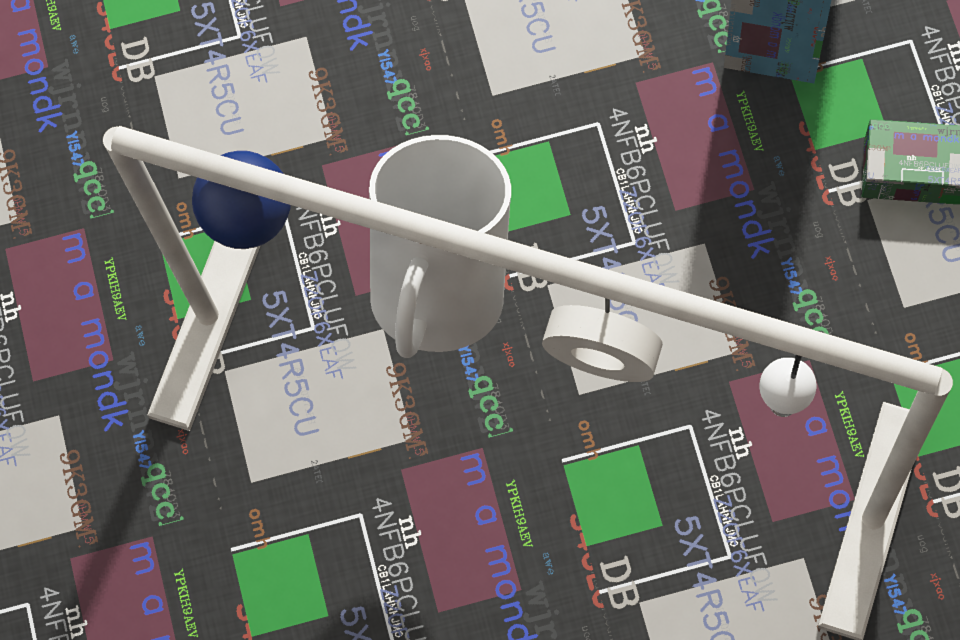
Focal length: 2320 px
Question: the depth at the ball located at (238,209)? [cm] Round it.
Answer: From where the picture was taken, the ball located at (238,209) is about 130 centimetres away.

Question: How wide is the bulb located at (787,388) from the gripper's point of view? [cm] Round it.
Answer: Measured across, the bulb located at (787,388) comes to 3 centimetres.

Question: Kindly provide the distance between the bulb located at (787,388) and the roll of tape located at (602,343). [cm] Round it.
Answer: In the real scene, the bulb located at (787,388) and the roll of tape located at (602,343) are separated by 11 centimetres, point to point.

